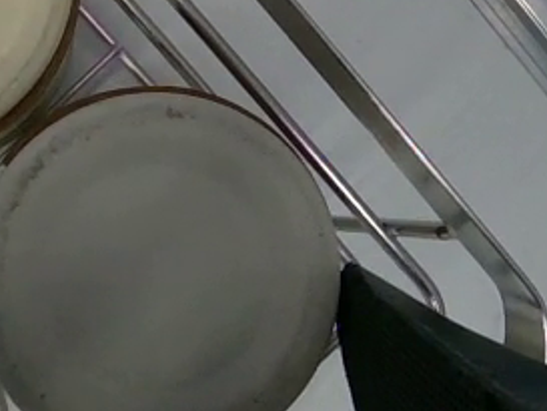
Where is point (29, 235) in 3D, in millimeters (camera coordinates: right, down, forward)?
(-40, 5, 127)

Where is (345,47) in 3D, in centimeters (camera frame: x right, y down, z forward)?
(2.2, -5.0, 25.5)

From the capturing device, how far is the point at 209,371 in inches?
5.35

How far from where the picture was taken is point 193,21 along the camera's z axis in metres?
0.239

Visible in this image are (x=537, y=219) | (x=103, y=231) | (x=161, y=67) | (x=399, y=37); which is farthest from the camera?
(x=537, y=219)

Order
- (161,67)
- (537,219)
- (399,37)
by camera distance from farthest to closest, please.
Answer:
(537,219) → (399,37) → (161,67)

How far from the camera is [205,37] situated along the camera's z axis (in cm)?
24.0

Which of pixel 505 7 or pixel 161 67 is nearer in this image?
pixel 161 67

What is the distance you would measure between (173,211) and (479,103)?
166mm

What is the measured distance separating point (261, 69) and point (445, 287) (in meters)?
0.096

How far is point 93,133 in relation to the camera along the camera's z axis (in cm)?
12.9

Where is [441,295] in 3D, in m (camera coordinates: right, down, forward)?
(0.055, 0.030, 0.276)

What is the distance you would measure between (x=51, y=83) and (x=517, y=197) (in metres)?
0.186

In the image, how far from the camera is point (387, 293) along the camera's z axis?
4.98 inches

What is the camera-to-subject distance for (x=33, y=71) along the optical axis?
131mm

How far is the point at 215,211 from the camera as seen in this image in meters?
0.133

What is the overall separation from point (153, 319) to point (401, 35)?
0.159m

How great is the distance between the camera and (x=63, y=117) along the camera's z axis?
13.1 cm

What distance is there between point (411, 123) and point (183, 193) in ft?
0.486

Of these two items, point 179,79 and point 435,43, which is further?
point 435,43

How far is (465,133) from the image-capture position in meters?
0.271
